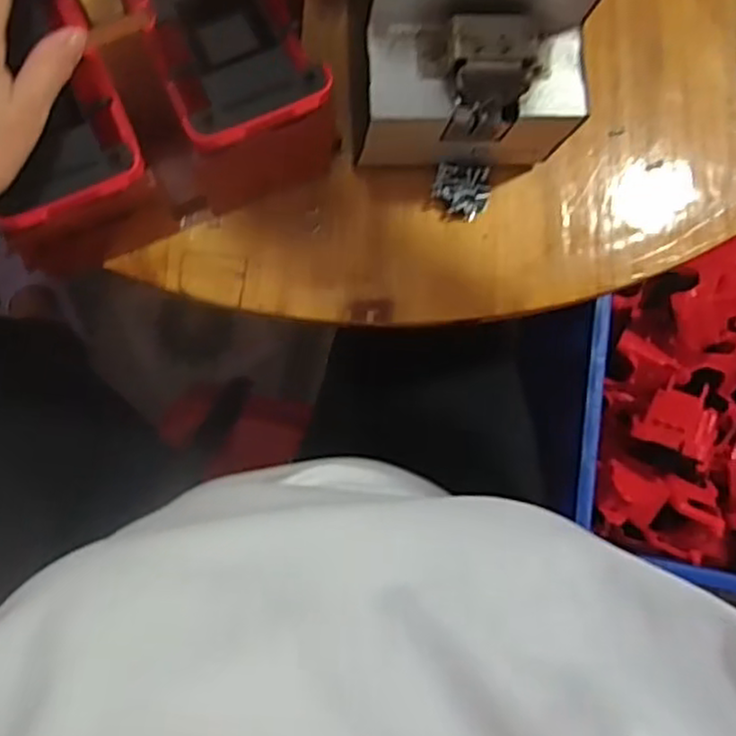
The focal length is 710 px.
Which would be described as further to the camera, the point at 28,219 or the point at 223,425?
the point at 223,425

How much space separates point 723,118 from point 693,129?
2.4cm

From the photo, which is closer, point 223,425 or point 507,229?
point 507,229

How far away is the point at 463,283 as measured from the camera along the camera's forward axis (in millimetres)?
463

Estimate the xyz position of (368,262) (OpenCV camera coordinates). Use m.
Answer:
(0.000, -0.070, 0.458)

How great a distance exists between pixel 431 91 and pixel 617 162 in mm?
167

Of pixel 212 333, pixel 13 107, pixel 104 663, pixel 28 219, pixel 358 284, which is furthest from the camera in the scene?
pixel 212 333

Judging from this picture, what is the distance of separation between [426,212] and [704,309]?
0.517 metres

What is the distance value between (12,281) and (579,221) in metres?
0.999

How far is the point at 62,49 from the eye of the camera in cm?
31.8

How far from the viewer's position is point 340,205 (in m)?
0.455

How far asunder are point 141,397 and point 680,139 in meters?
0.970

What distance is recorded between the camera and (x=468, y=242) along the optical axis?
0.466 meters

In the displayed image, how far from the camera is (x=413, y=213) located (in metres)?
0.463

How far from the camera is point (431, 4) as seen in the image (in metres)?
0.381

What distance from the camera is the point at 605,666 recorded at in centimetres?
21.6

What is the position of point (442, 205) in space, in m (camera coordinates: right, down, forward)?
(0.048, -0.108, 0.463)

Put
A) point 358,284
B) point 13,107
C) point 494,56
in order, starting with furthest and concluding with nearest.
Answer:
1. point 358,284
2. point 494,56
3. point 13,107

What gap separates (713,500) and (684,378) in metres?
0.159

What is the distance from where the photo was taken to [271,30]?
1.135 feet

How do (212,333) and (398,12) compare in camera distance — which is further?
(212,333)

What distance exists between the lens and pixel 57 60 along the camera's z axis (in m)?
0.316

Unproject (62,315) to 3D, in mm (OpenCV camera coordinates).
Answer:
(-516, -90, 1158)
